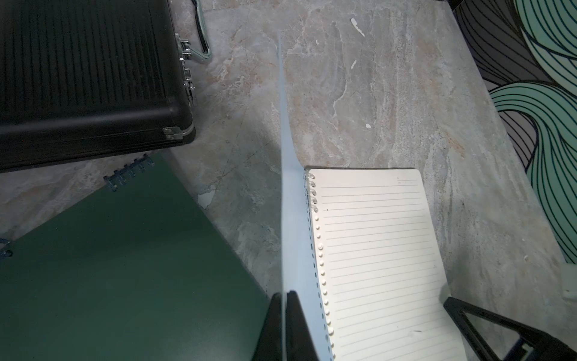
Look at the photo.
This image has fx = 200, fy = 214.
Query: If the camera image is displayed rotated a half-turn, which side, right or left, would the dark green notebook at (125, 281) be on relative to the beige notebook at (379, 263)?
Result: right
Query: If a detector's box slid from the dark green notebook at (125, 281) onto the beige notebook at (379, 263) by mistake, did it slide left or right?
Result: right
